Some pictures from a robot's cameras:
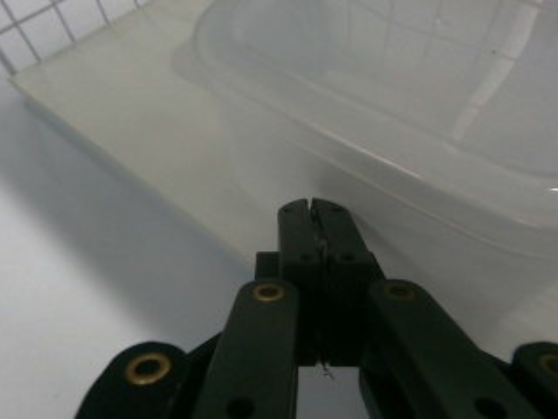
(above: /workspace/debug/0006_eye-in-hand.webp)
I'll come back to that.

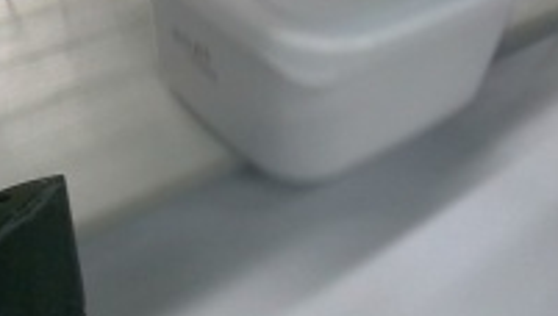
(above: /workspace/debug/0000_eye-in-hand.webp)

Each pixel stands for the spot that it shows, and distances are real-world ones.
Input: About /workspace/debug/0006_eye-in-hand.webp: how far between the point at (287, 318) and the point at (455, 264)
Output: 3.0 inches
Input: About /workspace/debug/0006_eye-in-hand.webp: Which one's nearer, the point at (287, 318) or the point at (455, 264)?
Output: the point at (287, 318)
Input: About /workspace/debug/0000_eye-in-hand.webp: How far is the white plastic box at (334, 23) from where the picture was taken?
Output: 7.1 inches
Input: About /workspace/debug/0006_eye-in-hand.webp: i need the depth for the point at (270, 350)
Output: 2.3 inches
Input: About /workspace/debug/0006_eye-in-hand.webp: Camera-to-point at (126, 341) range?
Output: 5.5 inches
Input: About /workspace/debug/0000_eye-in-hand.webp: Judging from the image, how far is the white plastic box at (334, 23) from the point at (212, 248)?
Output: 3.6 inches
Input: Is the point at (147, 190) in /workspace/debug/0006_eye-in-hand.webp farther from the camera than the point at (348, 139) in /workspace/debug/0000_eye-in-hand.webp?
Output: nope
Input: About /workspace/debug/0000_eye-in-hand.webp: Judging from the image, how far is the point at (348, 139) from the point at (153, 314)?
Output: 3.5 inches
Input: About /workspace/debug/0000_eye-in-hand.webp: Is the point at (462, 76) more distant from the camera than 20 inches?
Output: nope
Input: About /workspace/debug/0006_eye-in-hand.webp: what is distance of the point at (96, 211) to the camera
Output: 6.9 inches
